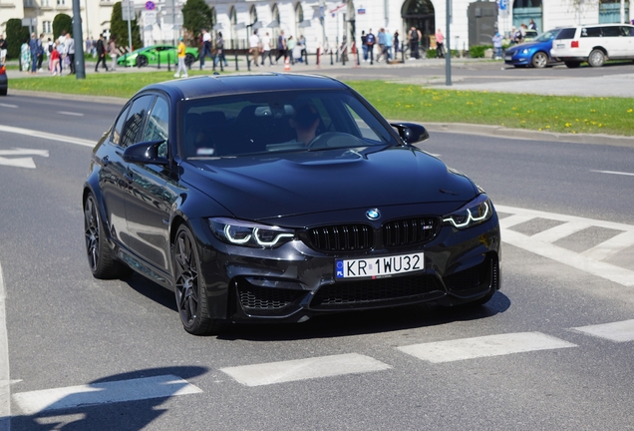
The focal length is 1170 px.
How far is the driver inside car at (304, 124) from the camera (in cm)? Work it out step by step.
Opposite edges: (305, 103), (305, 145)
Actual size ≈ 27.7 cm
Size in the image = 145 − 103 = 42 px
Depth = focal length × actual size / size in the image = 1170 × 27.7 / 42 = 771.6 cm
